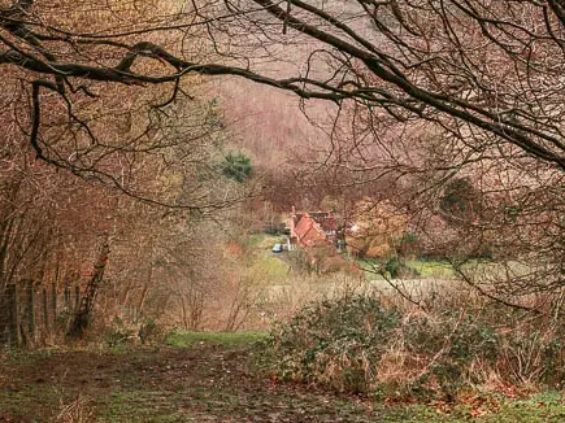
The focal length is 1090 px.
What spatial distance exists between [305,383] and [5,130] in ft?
15.1

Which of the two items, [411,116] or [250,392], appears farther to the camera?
[250,392]

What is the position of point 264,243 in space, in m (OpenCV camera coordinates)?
(-0.50, 0.88, 30.52)

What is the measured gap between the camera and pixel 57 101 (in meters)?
11.5

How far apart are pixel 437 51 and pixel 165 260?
16.5 metres

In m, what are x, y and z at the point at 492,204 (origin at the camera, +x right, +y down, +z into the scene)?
(2.21, -0.08, 11.38)

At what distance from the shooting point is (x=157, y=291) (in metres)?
24.2

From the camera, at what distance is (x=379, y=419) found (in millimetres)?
10085

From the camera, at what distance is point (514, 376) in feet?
36.7

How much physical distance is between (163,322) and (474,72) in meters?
18.7

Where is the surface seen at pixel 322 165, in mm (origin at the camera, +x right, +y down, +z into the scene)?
(292, -334, 7851)

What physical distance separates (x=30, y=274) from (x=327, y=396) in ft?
27.8

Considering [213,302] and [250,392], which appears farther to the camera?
[213,302]

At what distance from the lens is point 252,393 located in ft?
39.6

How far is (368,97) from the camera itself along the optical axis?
17.0 ft

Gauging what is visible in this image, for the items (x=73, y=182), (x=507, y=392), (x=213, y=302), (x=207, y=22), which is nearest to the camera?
(x=207, y=22)

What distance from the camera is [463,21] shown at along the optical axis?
261 inches

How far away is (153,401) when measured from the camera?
36.9 feet

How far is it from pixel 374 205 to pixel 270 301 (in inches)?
399

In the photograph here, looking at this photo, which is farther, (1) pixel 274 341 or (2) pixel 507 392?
(1) pixel 274 341

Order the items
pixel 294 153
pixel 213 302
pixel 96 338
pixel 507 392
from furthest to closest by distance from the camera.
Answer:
pixel 213 302 > pixel 96 338 > pixel 294 153 > pixel 507 392

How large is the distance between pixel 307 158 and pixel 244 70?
9.19 metres

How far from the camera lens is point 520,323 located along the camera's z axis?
11.1 m
